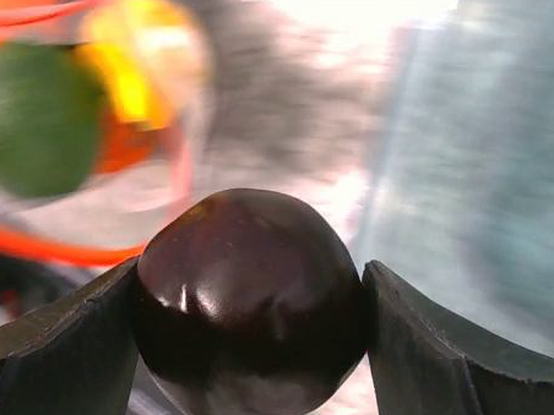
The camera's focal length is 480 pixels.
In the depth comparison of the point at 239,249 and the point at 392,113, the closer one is the point at 239,249.
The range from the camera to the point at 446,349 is 0.08 m.
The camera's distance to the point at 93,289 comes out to 0.11 m.
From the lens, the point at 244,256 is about 0.11 m away.
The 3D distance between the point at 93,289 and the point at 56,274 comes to 0.39 m.
